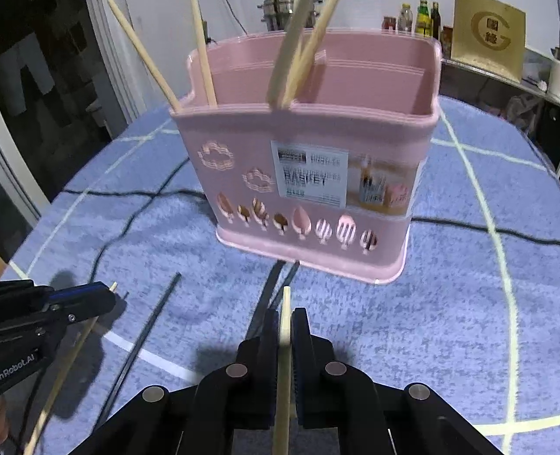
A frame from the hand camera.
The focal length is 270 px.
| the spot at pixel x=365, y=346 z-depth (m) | 0.134 |
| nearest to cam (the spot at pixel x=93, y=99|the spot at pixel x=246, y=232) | spot at pixel x=246, y=232 |
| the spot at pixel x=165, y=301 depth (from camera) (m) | 0.175 |
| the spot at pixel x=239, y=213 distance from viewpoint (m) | 0.183 |
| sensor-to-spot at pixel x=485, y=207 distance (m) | 0.193 |
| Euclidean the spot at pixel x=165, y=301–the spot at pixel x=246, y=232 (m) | 0.078 |
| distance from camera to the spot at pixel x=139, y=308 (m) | 0.173 |
